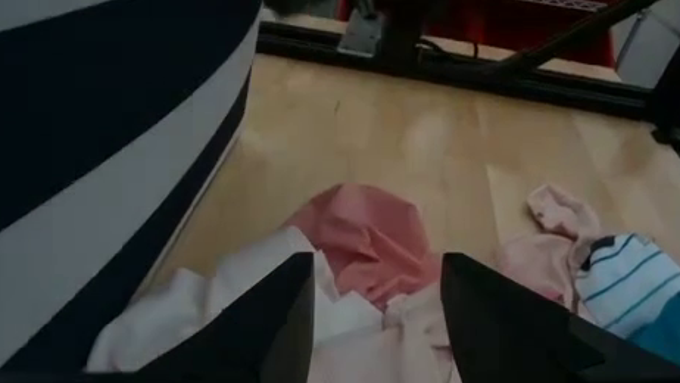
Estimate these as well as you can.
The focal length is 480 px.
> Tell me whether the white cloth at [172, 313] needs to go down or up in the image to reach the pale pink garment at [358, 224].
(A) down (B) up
B
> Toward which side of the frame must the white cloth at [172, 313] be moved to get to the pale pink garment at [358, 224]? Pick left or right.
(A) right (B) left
A
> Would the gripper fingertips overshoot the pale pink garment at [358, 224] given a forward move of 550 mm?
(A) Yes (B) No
A
